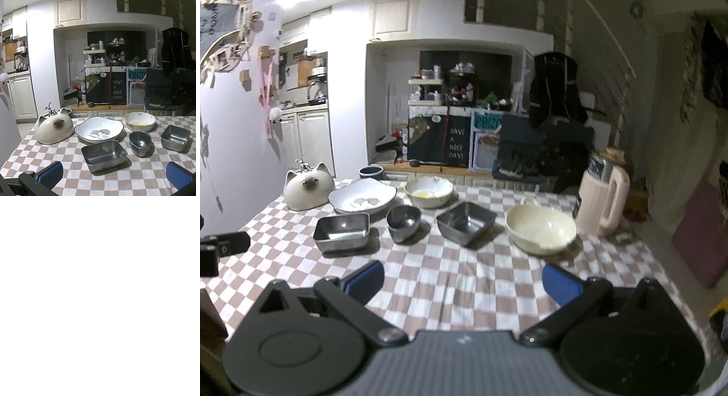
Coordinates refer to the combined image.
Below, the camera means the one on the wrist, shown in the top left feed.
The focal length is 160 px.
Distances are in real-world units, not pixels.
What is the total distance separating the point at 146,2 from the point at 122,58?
3.008 ft

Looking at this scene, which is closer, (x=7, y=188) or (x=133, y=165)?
(x=7, y=188)

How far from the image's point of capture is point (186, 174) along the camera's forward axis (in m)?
0.088

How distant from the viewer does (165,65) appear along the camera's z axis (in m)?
1.919

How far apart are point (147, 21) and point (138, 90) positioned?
3.226ft

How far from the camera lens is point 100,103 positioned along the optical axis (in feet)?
7.821

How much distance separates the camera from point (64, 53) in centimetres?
244.5

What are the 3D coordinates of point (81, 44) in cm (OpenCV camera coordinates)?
(-28.7, -89.3, 248.7)

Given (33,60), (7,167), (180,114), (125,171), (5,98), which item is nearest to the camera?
(125,171)

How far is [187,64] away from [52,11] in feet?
6.690

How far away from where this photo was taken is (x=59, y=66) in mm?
2320

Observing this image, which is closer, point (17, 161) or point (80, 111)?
point (17, 161)

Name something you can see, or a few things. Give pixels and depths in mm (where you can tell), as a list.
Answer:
- small round steel bowl (140,142)
- white cat-shaped ceramic cover (53,125)
- rectangular steel tray (104,155)
- brown-and-white checked cloth (136,183): 327 mm
- square steel dish (175,137)

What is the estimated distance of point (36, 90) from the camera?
232.2 centimetres

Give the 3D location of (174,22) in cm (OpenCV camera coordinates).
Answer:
(100.9, -111.3, 183.0)

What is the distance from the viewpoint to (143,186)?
31.5 centimetres

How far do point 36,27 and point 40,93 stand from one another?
103.0 centimetres

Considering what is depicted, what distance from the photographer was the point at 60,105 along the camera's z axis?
93.07 inches
